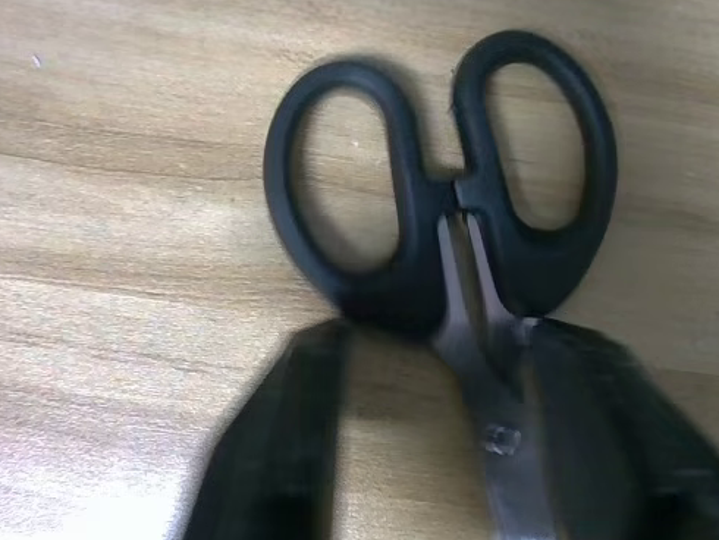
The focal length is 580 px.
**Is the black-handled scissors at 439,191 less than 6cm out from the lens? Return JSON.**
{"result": false}

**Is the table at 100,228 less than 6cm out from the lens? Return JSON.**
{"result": false}

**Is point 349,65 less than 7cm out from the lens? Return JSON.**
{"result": false}

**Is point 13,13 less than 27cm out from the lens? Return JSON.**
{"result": true}

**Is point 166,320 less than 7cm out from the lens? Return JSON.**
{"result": false}

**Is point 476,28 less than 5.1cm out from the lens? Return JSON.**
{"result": false}

